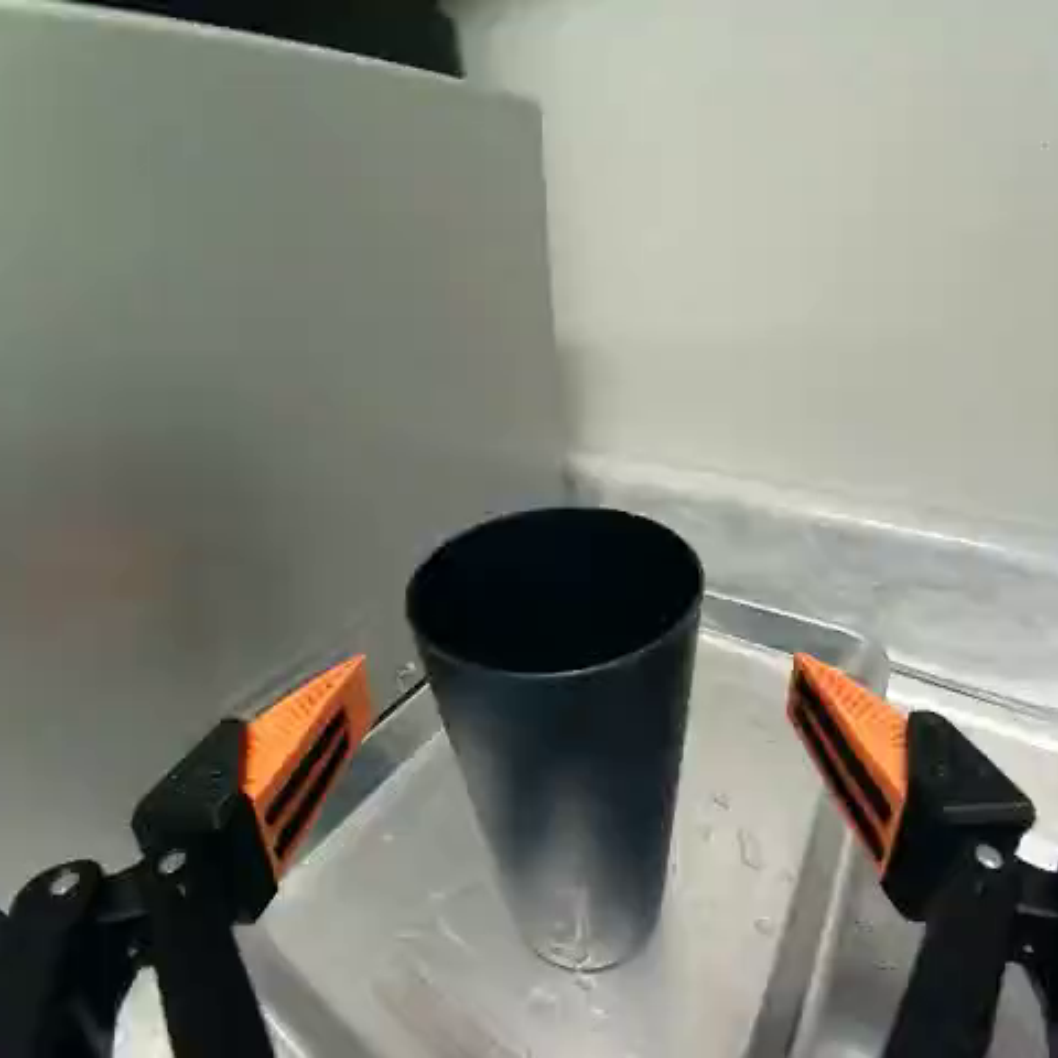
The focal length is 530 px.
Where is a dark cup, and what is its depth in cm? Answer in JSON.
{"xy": [567, 770], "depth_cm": 13.9}
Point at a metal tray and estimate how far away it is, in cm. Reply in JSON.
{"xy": [732, 827], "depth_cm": 25.3}
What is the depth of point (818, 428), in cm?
35.0
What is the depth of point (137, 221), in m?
0.155
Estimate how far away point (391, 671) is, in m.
0.296
